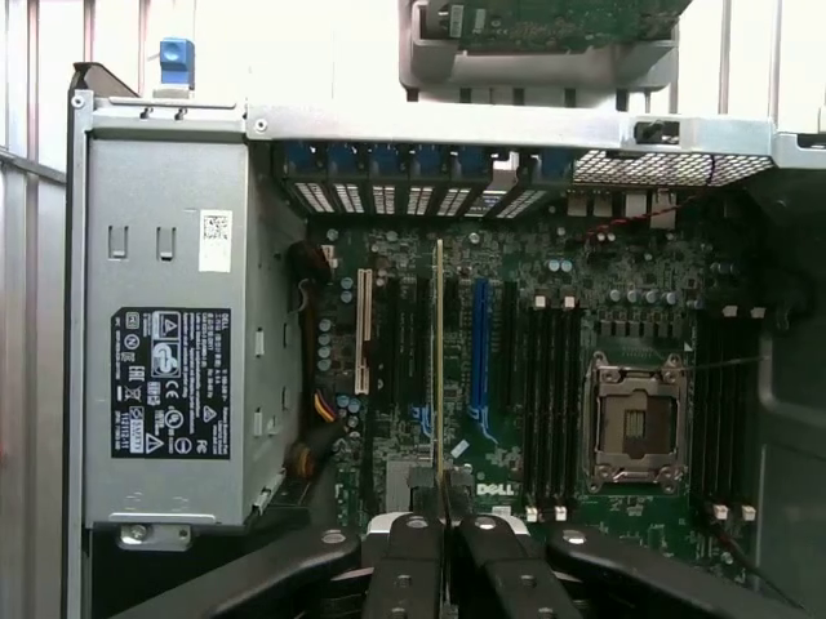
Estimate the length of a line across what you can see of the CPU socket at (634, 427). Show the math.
True span ≈ 8.3 cm
Edges: (634, 482), (636, 367)
Span in the image = √((636 - 634)² + (482 - 367)²) = 115 px
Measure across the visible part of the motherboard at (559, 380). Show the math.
True span ≈ 31.7 cm
Edges: (315, 367), (752, 391)
Span in the image = √((752 - 315)² + (391 - 367)²) = 438 px
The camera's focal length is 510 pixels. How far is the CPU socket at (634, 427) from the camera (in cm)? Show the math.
Depth = focal length × true span / span in the image = 510 × 8.3 / 115 = 36.8 cm
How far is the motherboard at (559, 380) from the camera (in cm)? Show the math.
Depth = focal length × true span / span in the image = 510 × 31.7 / 438 = 36.9 cm
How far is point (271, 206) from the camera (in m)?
0.255
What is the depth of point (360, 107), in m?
0.208
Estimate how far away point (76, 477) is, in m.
0.209
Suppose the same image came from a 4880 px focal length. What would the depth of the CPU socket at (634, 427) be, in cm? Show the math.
Depth = focal length × true span / span in the image = 4880 × 8.3 / 115 = 352.2 cm
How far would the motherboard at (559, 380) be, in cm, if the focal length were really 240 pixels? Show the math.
Depth = focal length × true span / span in the image = 240 × 31.7 / 438 = 17.4 cm
